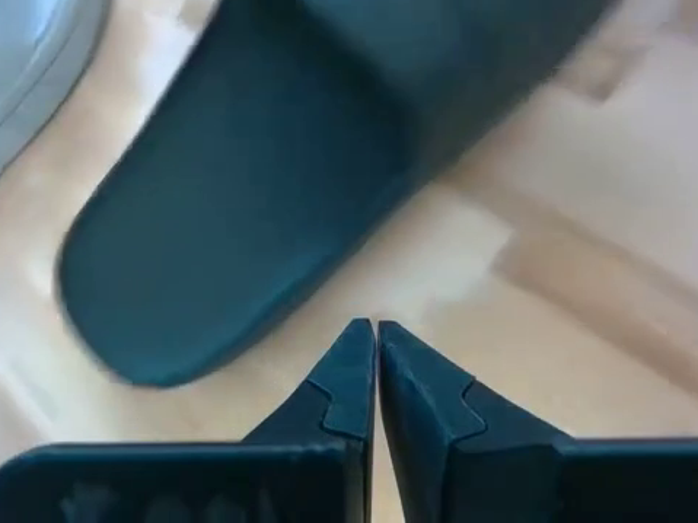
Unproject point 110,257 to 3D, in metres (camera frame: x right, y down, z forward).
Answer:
(-0.091, -0.002, 0.179)

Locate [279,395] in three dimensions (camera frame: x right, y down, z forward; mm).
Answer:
(-24, 47, 165)

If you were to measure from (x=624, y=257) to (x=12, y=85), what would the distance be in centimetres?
22.7

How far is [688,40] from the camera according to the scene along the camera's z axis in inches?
5.09

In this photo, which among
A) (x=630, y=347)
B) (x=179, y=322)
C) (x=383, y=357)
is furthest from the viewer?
(x=179, y=322)

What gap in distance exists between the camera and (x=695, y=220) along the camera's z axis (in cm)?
12.7

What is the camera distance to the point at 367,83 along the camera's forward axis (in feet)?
0.456

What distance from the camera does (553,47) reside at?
0.134 metres

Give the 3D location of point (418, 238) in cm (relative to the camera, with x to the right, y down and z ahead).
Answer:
(2.2, -0.7, 15.1)

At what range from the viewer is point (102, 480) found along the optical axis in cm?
3.4

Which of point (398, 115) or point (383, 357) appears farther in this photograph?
point (398, 115)

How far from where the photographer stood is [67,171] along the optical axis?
204 mm

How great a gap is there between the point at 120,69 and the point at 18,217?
0.277ft

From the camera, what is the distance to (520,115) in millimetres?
143

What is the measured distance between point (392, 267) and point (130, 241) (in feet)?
0.325

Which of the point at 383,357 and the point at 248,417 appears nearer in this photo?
the point at 383,357

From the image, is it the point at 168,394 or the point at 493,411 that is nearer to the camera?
the point at 493,411

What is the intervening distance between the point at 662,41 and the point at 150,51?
7.14 inches

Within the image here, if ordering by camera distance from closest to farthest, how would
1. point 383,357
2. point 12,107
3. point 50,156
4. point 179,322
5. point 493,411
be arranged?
point 493,411, point 383,357, point 179,322, point 12,107, point 50,156

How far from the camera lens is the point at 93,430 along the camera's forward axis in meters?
0.192

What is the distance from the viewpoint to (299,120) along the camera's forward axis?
0.150 meters

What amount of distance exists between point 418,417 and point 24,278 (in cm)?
20.8

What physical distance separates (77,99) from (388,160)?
0.500ft
